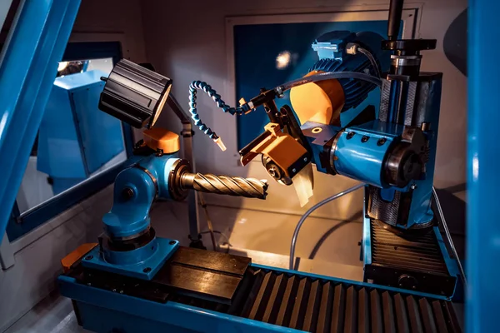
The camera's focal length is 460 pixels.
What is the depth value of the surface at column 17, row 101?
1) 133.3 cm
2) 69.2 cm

2

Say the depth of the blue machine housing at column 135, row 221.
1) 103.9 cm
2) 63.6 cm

1

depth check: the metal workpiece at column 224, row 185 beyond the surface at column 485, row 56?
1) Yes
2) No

1

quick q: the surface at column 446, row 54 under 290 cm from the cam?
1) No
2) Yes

2

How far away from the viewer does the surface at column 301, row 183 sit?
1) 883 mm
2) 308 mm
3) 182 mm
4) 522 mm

1

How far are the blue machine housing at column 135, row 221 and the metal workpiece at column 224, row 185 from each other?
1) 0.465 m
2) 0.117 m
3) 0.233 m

3

